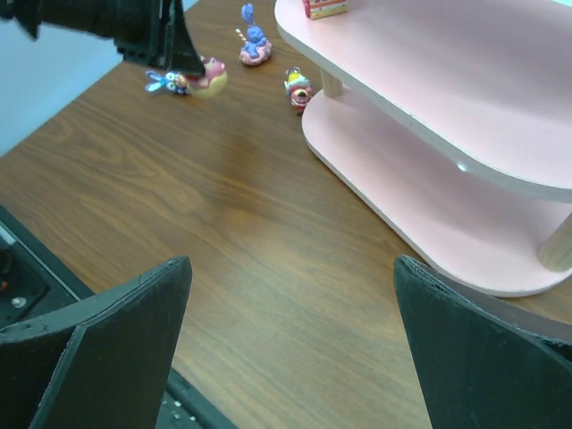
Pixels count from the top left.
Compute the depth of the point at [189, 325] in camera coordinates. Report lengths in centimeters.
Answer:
41 centimeters
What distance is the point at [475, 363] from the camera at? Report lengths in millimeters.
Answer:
82 millimeters
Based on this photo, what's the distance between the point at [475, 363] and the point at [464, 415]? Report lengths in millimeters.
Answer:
17 millimeters
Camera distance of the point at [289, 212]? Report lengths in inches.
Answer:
18 inches
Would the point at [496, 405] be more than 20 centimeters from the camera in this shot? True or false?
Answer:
False
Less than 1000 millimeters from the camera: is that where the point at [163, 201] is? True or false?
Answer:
True
